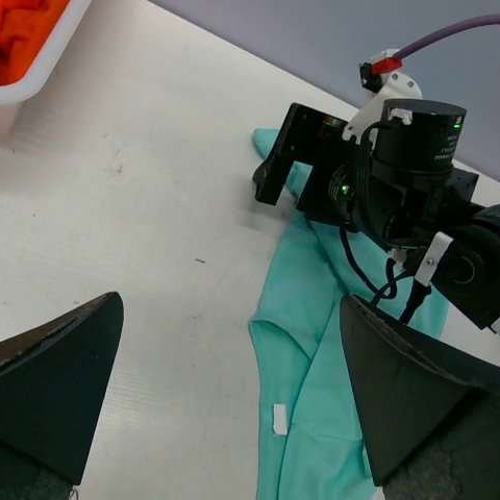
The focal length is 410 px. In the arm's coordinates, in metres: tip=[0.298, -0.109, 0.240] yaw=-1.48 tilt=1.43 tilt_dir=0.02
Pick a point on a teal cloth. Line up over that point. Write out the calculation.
Teal cloth: pixel (316, 463)
Going straight down, the gripper lands at: (121, 401)
Gap right in the image ≈ 0.176 m
Gap up in the image ≈ -0.037 m
Image right, in the arm's axes = (cos(yaw), sin(yaw)) = (cos(-1.48), sin(-1.48)) = (0.091, -0.996)
Image up, in the arm's axes = (-sin(yaw), cos(yaw)) = (0.996, 0.091)
Move = gap right × image right + gap up × image up = 0.176 × (0.091, -0.996) + (-0.037) × (0.996, 0.091) = (-0.021, -0.179) m
Goal = tip + move = (0.298, -0.109) + (-0.021, -0.179) = (0.277, -0.288) m
Distance to move = √((-0.021)² + (-0.179)²) = 0.180 m
Lined up already (within 0.02 m)? 0.180 ≥ 0.02, so no
